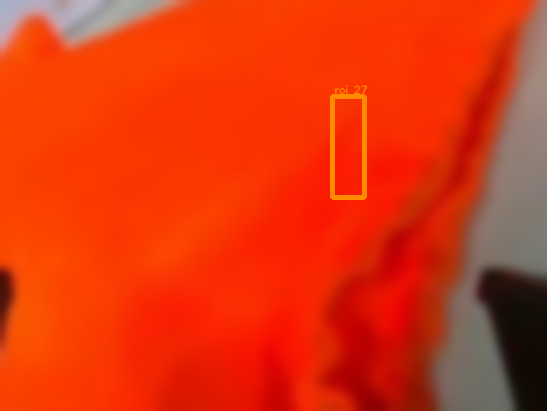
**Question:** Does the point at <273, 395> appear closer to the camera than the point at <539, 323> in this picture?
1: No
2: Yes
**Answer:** 1

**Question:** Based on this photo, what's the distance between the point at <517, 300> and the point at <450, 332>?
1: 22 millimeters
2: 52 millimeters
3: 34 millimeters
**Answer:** 3

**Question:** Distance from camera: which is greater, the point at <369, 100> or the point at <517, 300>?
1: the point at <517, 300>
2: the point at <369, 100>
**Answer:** 2

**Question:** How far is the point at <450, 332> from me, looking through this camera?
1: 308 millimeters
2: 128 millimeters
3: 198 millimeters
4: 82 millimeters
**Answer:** 2

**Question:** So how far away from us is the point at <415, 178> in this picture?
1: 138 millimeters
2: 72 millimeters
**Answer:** 1

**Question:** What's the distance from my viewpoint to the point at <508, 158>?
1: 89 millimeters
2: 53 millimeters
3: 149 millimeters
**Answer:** 3

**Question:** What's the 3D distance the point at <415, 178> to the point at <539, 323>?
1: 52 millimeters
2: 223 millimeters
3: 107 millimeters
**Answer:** 1

